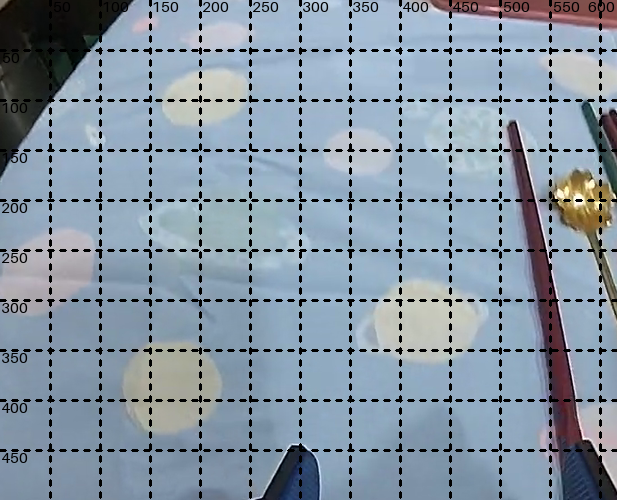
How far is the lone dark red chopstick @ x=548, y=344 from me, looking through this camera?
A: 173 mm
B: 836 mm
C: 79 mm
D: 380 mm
A
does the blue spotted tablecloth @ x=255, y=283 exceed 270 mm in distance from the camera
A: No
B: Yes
A
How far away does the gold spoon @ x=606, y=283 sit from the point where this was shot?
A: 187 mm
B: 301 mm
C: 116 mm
A
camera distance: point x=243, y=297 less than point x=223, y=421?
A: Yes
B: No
B
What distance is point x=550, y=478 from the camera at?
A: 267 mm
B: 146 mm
B
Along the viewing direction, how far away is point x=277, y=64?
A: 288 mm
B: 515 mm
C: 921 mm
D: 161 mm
A
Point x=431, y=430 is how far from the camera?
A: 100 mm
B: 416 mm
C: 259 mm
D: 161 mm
D
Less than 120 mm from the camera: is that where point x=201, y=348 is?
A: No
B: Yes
A
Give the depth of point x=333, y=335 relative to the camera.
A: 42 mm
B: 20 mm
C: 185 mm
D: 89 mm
C
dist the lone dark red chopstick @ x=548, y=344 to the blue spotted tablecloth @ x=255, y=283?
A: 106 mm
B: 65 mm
A
